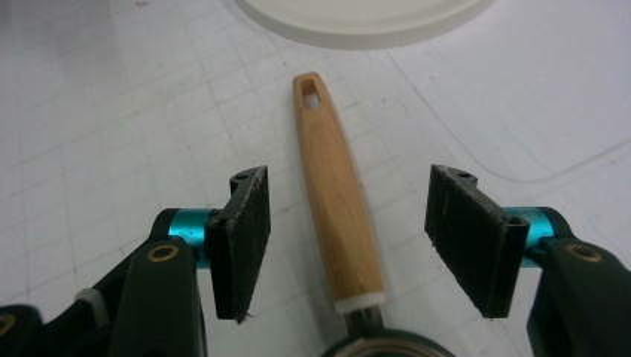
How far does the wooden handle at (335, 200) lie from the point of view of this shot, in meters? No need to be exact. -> The camera is 0.14m from the wooden handle at (335, 200).
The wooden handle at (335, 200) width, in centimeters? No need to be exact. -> About 2cm.
